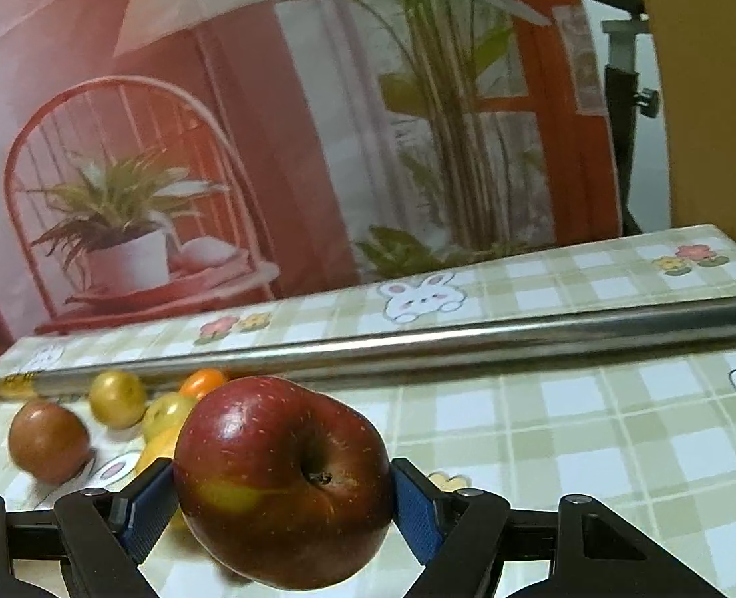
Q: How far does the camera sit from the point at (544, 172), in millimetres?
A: approx. 612 millimetres
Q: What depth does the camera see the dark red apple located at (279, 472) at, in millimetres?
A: approx. 107 millimetres
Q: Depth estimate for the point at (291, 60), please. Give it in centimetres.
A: approx. 57.0 centimetres
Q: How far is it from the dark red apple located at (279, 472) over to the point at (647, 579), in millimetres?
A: approx. 81 millimetres
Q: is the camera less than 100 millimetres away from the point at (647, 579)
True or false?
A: true
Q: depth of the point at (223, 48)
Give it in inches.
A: approx. 22.1 inches
